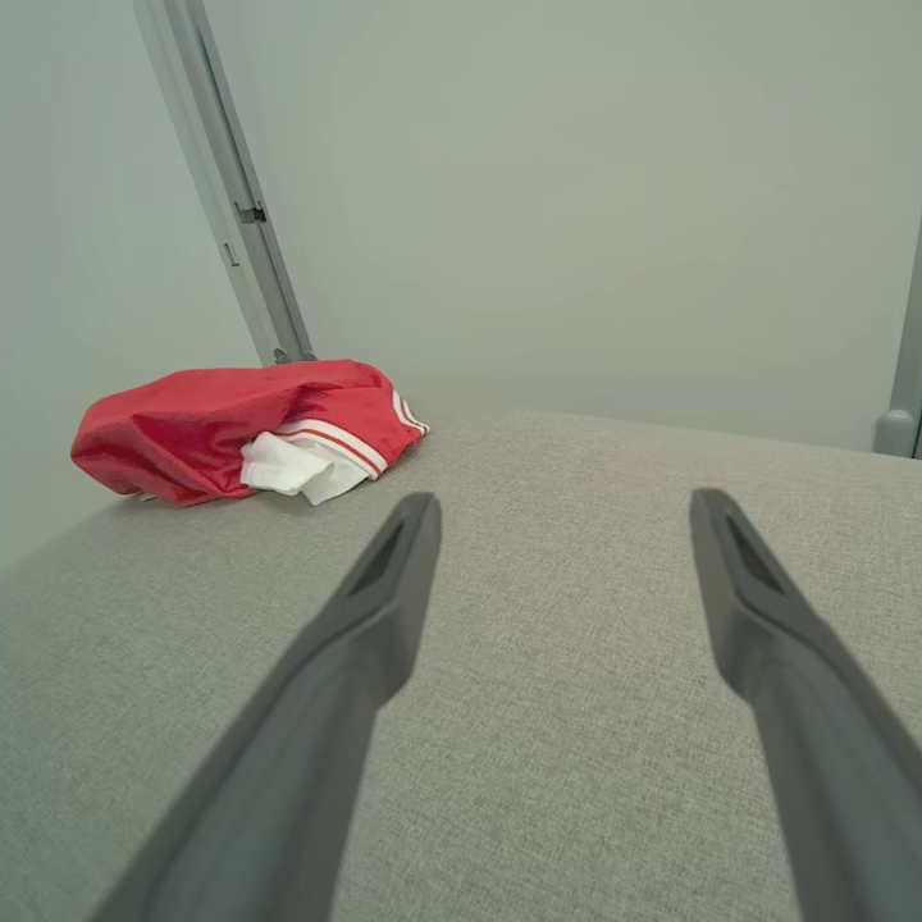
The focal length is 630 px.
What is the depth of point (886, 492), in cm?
39.8
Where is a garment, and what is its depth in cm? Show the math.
Position in the image: (164, 437)
Opposite edges: (72, 446), (421, 424)
Size in pixels = sqrt((421 - 72)^2 + (446 - 424)^2) = 350 px
Real size ≈ 25.7 cm
Depth = focal length * real size / size in pixels = 630 * 25.7 / 350 = 46.3 cm
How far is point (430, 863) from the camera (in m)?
0.239
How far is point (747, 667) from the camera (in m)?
0.081
